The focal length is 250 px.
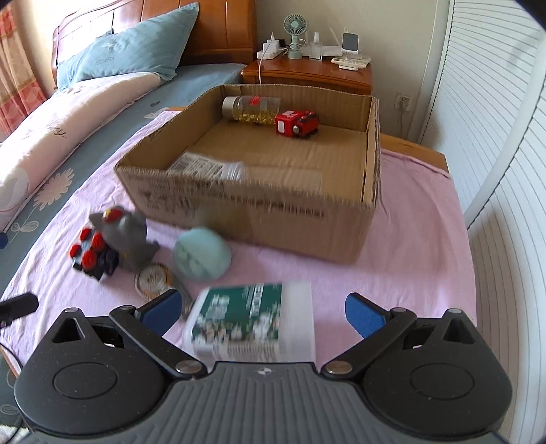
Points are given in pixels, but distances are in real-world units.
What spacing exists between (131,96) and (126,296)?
80.4cm

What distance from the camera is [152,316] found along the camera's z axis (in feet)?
0.318

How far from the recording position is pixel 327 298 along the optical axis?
20.8 cm

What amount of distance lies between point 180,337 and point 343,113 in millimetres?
357

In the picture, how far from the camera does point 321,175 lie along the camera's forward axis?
11.15 inches

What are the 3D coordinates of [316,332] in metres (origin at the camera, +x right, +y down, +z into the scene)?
(0.042, 0.079, 0.191)

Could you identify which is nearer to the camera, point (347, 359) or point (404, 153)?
point (347, 359)

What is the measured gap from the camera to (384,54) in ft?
2.774

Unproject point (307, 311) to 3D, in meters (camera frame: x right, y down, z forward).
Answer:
(0.026, 0.045, 0.144)

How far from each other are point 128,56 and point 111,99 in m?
0.338

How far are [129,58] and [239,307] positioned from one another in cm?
112.5

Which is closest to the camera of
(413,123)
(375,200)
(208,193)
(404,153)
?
(375,200)

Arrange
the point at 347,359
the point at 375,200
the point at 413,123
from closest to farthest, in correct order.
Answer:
the point at 347,359
the point at 375,200
the point at 413,123

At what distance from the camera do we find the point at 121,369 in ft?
0.163

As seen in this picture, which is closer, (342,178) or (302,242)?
(302,242)

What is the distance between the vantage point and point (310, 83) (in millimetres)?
754

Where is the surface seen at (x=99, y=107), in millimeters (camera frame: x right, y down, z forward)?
(-519, -398, 603)

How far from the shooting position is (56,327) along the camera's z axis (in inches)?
2.42

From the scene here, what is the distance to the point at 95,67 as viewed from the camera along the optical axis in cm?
80.2

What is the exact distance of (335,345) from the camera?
0.183 meters

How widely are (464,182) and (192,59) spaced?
1201 millimetres

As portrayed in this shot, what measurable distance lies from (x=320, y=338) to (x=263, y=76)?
2.883 ft

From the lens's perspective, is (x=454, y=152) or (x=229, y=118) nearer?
(x=229, y=118)
